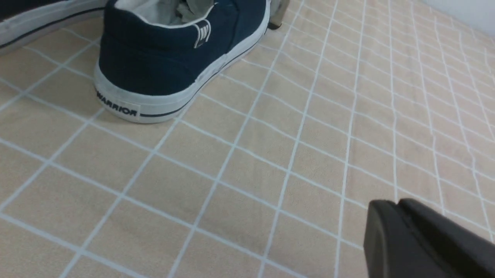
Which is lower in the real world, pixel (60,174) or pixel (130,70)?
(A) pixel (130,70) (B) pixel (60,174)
B
